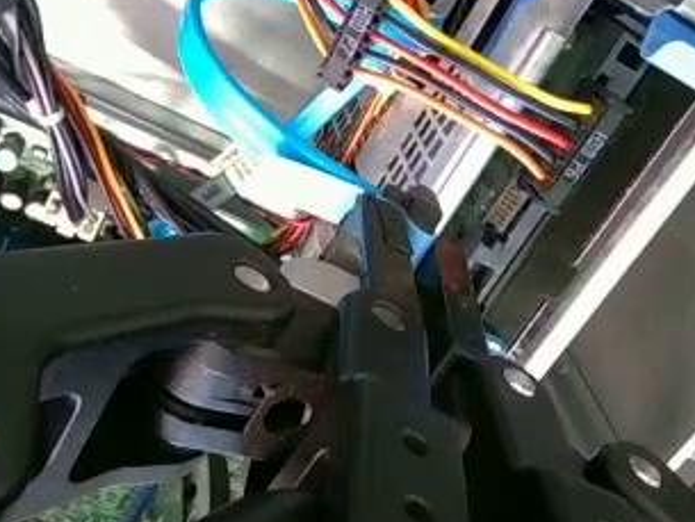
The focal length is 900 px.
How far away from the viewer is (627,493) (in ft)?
0.365

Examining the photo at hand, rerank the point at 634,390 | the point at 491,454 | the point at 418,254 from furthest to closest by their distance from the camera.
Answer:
1. the point at 634,390
2. the point at 418,254
3. the point at 491,454

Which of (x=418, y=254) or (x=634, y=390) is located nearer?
(x=418, y=254)

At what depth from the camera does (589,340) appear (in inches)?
11.75

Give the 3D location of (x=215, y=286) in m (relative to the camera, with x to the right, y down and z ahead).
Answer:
(-0.016, 0.003, 0.107)

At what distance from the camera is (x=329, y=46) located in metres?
0.175

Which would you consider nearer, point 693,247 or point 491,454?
point 491,454

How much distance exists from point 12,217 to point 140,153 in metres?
0.049

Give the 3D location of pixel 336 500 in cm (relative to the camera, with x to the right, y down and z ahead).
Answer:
(-0.1, 2.3, 8.4)

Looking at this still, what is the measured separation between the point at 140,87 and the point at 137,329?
24.5cm

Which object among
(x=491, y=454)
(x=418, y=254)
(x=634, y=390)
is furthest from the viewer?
(x=634, y=390)

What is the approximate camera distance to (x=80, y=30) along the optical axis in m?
0.313

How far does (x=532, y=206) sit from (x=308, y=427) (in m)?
0.098

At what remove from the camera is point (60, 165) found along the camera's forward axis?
0.854ft

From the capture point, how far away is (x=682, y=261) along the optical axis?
0.270 metres

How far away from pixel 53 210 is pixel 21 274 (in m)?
0.220

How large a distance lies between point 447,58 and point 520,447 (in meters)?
0.087

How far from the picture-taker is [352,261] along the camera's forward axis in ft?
0.469

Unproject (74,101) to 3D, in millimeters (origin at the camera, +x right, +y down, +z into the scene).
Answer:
(-76, -44, 254)

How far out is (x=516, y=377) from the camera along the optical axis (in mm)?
128

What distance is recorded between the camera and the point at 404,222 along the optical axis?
0.503 feet

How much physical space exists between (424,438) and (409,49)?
0.322 ft
